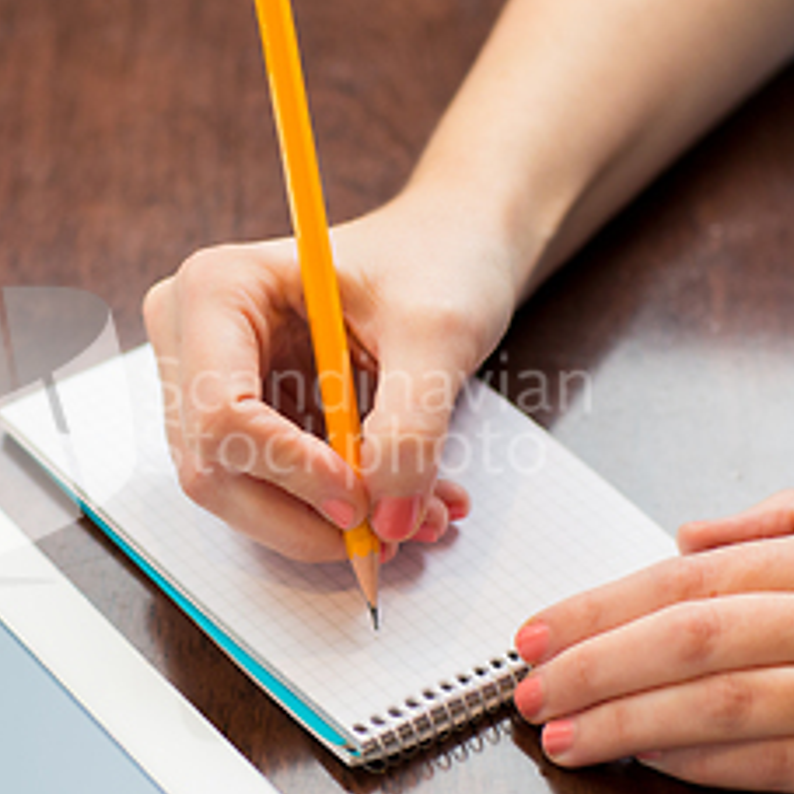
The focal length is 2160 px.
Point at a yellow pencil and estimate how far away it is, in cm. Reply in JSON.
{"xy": [306, 204], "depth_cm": 50.0}
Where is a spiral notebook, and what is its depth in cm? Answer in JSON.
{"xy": [320, 599], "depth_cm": 51.2}
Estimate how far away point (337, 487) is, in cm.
49.4
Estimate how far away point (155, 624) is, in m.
0.516
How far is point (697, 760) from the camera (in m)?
0.479
